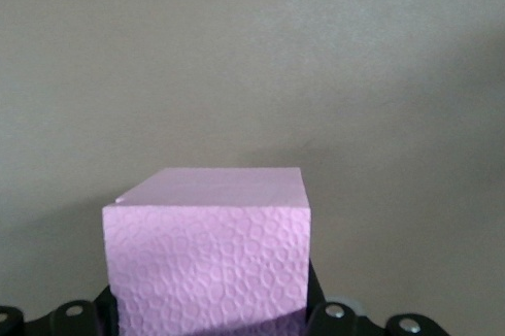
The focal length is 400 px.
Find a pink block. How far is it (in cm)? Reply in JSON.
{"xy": [207, 245], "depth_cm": 11.4}
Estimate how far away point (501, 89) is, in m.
0.309
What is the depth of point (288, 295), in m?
0.114
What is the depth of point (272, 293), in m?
0.114
